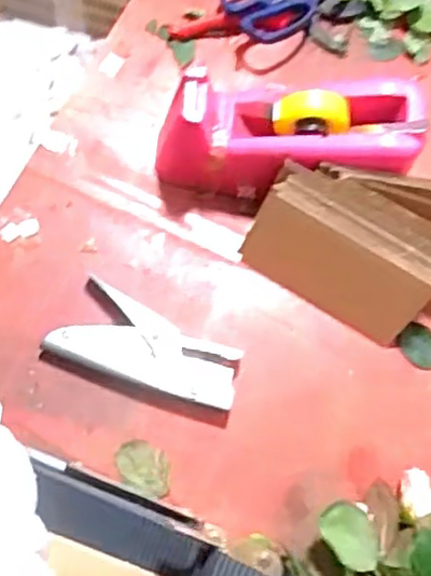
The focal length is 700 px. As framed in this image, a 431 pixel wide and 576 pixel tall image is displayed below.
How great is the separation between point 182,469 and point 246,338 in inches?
4.52

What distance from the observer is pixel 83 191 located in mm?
601

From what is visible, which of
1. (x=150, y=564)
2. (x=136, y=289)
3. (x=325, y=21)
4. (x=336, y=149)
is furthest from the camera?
(x=325, y=21)

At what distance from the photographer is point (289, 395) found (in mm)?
572

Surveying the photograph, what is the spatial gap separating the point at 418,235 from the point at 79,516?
0.311 m

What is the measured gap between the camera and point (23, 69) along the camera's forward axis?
1.429 metres

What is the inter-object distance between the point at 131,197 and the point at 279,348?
0.180m

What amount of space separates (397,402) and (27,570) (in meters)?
0.334

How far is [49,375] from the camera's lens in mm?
560

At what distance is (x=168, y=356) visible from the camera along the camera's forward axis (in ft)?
1.805

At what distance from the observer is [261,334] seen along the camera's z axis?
0.582m

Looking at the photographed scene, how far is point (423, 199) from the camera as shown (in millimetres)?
543

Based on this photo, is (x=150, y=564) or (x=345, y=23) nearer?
(x=150, y=564)

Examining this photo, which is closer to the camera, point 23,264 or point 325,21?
point 23,264

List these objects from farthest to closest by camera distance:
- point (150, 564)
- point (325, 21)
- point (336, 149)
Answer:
1. point (325, 21)
2. point (336, 149)
3. point (150, 564)

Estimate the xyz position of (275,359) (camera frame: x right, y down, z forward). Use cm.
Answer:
(4.8, 5.7, 57.8)

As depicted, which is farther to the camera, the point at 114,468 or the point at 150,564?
the point at 114,468

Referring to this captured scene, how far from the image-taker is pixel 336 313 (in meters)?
0.584

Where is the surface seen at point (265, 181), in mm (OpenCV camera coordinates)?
(41, -88, 582)

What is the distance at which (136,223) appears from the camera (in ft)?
1.943

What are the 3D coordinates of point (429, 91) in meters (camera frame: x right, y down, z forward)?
(0.196, -0.182, 0.653)

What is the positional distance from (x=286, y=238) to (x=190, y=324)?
10.6cm

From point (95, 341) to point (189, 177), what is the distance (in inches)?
6.29
